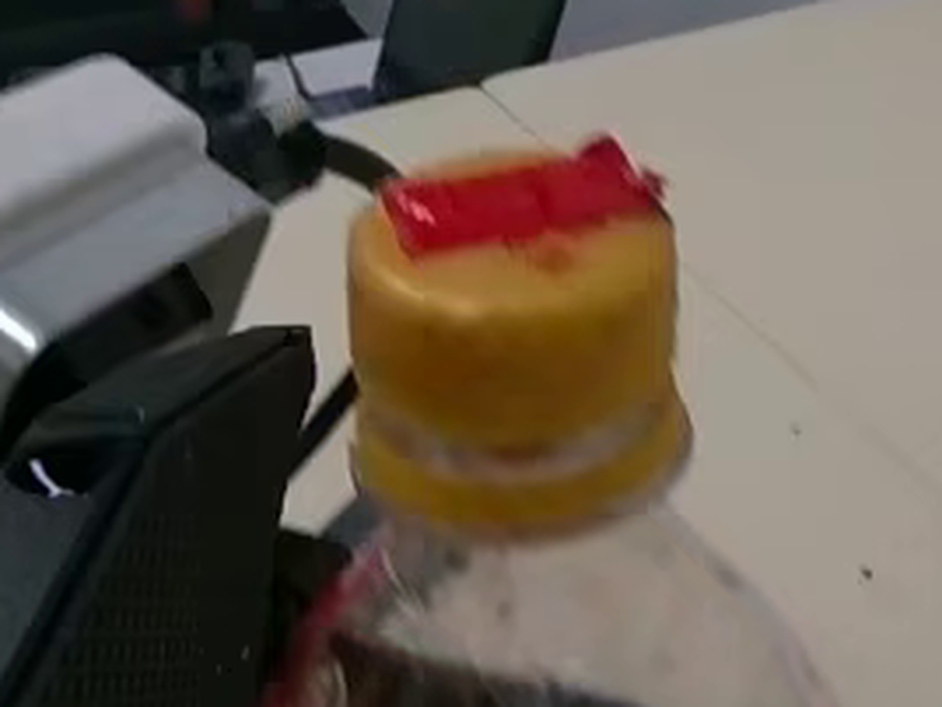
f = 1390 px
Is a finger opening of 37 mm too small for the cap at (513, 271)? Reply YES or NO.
NO
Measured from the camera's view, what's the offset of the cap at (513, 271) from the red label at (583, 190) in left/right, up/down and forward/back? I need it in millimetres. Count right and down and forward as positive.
[-5, +7, -10]
